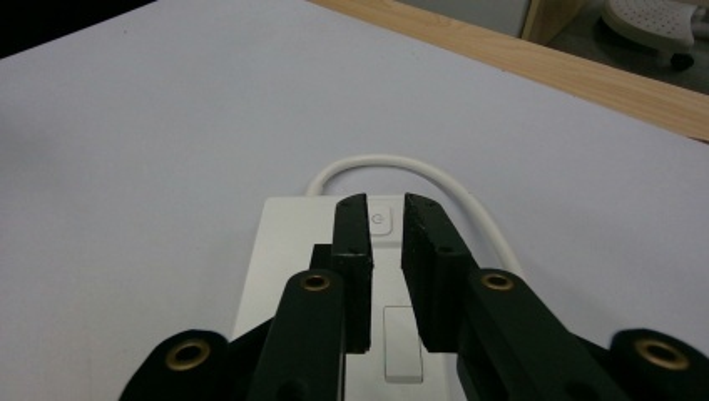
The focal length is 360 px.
depth of the small square power button at <382, 223>
(in inches)

approximately 6.9 inches

depth of the rectangular white rocker switch at <402, 346>
(in inches)

approximately 5.5 inches

depth of the surface at <346, 157>
(in inches)

approximately 9.6 inches

depth of the surface at <435, 373>
(in inches)

approximately 5.2 inches

depth of the surface at <663, 316>
(in inches)

approximately 6.5 inches

depth of the surface at <84, 156>
(in inches)

approximately 10.4 inches

The surface at <447, 91> is less than 20 inches from camera, true?

yes

Roughly how far is the small square power button at <382, 223> from the rectangular white rocker switch at <402, 346> in the actual scene (inches)?

approximately 2.3 inches

